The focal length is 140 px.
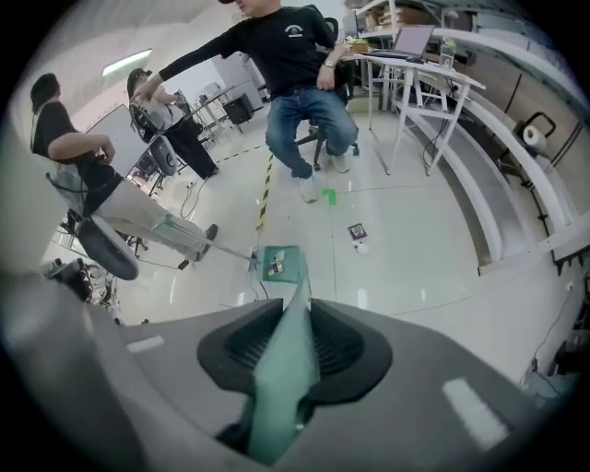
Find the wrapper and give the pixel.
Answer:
(357, 232)

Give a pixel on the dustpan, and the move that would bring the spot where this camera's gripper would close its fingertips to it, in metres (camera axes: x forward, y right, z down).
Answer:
[282,262], offset (0.760, -0.078, 0.125)

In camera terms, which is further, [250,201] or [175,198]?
[175,198]

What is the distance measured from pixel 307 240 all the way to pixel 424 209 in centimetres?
81.6

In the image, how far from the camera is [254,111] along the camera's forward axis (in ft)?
8.023

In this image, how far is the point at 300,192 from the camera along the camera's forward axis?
3.497 ft

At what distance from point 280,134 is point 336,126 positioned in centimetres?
27.8

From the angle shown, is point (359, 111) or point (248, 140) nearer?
point (359, 111)

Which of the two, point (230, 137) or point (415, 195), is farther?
point (230, 137)

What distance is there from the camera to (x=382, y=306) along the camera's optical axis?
2.011 feet

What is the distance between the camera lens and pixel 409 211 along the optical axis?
750mm

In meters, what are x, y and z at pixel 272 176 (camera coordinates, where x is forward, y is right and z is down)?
(1.248, -0.222, -0.543)

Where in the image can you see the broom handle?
(288, 360)

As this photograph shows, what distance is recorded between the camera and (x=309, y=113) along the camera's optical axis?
0.632 metres

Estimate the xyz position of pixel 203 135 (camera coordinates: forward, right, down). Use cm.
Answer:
(249.9, -217.0, -232.4)

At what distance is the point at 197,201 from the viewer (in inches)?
59.76

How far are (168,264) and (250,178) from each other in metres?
1.360

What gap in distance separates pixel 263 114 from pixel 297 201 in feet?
8.066

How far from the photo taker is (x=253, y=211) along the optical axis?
1134 mm

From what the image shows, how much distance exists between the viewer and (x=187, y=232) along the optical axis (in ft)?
1.328
